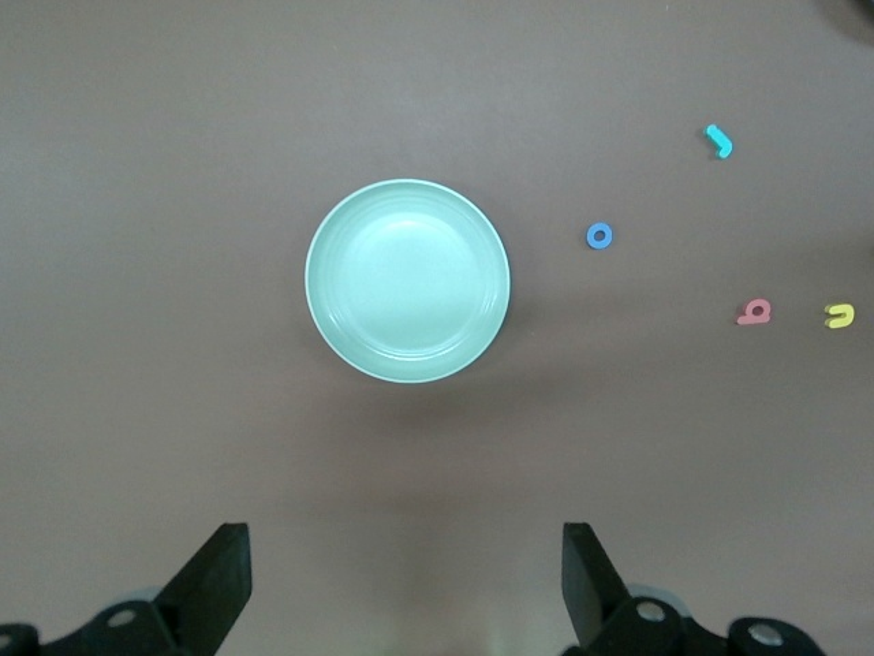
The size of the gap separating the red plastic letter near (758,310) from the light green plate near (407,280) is 0.234 m.
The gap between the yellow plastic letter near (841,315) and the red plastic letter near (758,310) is 0.054 m.
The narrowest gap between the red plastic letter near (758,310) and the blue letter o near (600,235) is 0.155 m.
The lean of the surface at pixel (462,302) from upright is 86 deg.
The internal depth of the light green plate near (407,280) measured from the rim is 0.021 m.
